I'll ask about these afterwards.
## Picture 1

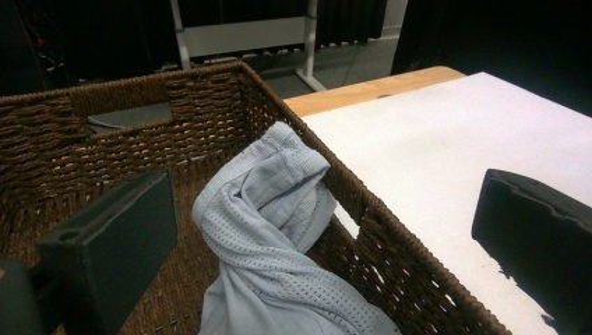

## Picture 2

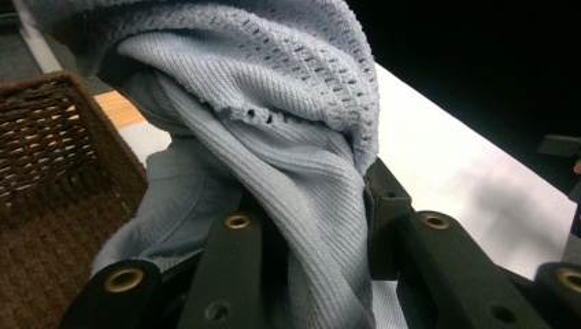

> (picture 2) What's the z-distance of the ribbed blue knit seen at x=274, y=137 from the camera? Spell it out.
eight centimetres
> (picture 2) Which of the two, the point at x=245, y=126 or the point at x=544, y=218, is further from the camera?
the point at x=544, y=218
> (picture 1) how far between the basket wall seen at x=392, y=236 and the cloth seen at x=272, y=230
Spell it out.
eight centimetres
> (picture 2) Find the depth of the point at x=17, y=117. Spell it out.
twenty-four centimetres
